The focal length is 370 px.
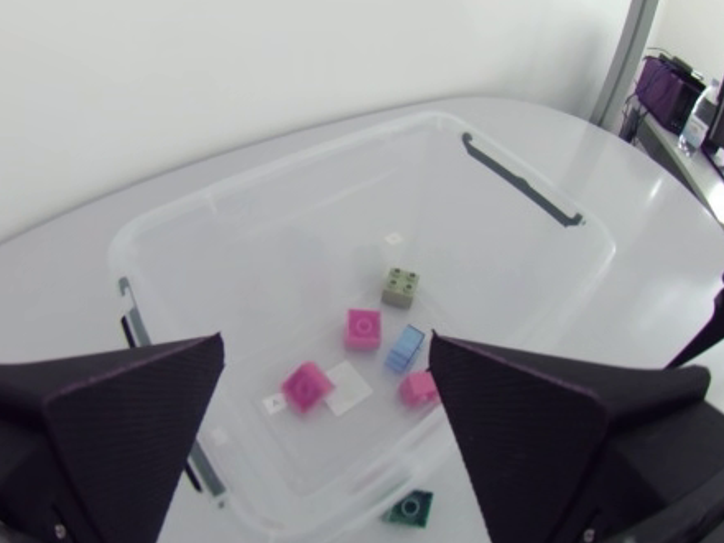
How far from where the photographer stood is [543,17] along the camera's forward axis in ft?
2.318

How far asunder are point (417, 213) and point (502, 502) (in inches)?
12.29

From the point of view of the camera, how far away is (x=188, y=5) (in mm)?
331

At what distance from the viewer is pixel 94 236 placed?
1.276ft

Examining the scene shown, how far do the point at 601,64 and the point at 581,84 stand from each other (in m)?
0.164

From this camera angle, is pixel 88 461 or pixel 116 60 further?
pixel 116 60

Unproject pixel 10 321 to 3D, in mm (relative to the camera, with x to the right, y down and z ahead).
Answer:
(-411, 70, 292)

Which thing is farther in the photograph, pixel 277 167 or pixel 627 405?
pixel 277 167

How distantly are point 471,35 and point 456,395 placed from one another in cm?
77.5

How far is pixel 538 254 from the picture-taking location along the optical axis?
0.985 ft

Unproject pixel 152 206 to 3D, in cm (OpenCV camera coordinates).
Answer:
(-27.5, -8.3, 43.1)

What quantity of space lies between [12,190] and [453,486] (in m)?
0.625

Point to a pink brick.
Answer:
[305,387]

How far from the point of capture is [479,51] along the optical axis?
68.3cm

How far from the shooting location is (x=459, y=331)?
0.372m

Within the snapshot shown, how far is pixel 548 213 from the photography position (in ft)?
0.890

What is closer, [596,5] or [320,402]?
[320,402]

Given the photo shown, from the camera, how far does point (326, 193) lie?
26.3cm
